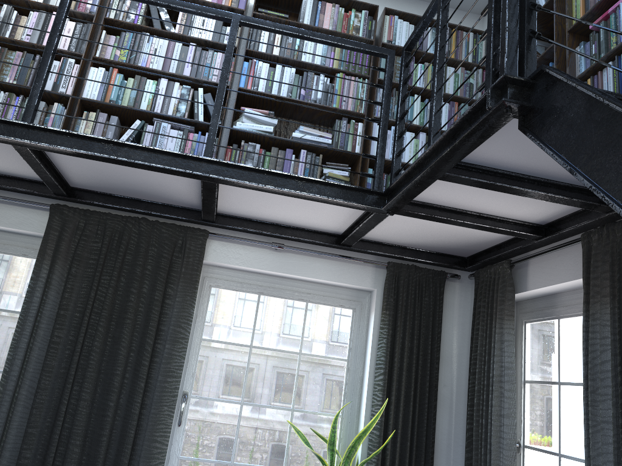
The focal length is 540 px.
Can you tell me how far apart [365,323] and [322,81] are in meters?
1.64

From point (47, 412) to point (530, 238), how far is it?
2.74 m

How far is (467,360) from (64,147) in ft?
8.87

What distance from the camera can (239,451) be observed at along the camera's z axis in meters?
3.24

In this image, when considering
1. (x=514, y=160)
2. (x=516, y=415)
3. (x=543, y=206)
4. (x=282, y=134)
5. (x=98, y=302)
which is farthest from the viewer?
(x=282, y=134)

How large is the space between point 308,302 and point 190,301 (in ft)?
2.58

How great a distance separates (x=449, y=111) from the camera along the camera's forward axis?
12.1ft

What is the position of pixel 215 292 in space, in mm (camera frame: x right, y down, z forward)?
(-616, 521, 3468)

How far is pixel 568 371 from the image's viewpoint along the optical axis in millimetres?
2737

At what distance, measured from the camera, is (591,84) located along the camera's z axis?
2.29 meters

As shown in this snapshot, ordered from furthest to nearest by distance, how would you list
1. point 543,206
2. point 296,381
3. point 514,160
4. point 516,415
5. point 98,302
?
1. point 296,381
2. point 98,302
3. point 516,415
4. point 543,206
5. point 514,160

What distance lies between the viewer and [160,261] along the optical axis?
3.20m

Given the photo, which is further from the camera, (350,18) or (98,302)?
(350,18)

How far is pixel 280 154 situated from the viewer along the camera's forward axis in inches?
133

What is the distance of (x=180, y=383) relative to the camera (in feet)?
10.2

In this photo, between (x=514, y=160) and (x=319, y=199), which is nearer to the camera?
(x=514, y=160)

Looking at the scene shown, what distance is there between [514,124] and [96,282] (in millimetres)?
2408

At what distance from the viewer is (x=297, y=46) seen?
3.61 m

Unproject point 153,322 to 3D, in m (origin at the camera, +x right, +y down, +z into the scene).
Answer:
(-0.90, 0.64, 3.08)

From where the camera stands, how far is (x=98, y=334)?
9.90ft

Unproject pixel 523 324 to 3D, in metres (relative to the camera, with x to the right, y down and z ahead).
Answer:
(1.25, 0.67, 3.17)

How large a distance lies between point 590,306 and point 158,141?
2.45 metres

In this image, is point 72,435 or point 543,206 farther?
point 72,435
